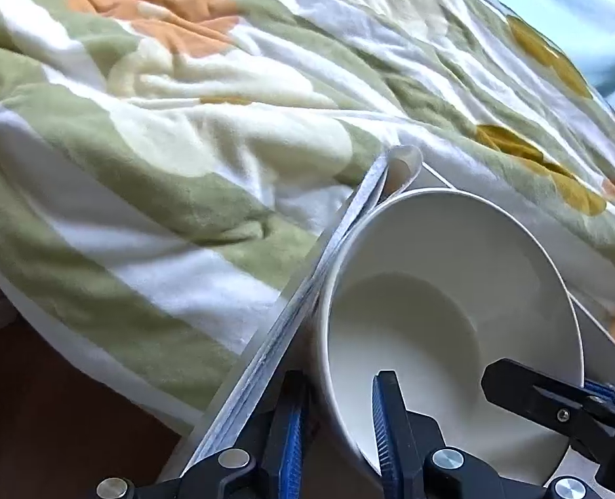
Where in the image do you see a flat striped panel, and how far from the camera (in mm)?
[302,313], 107 mm

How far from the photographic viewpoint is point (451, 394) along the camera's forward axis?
0.15 meters

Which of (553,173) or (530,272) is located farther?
(553,173)

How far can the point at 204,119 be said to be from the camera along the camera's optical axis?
13.57 inches

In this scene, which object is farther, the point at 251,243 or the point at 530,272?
the point at 251,243

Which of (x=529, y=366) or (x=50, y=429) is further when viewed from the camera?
(x=50, y=429)

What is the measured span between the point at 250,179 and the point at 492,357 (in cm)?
26.1

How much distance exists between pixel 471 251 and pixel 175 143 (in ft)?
0.88

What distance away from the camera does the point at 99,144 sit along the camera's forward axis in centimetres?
29.3

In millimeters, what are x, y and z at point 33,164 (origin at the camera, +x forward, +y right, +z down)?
(276, -229, -75)

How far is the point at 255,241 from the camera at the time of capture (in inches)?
14.39

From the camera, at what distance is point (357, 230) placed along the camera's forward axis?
11.3cm

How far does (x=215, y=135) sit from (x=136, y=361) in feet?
0.71

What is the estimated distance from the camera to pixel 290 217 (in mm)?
384

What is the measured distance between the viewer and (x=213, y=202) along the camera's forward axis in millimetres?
339

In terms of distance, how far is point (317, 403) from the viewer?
98mm

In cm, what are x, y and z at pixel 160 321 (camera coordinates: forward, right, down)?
(33.7, -13.1, 6.2)

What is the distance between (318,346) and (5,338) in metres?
0.89

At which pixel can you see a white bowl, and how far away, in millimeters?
[446, 300], 162 millimeters
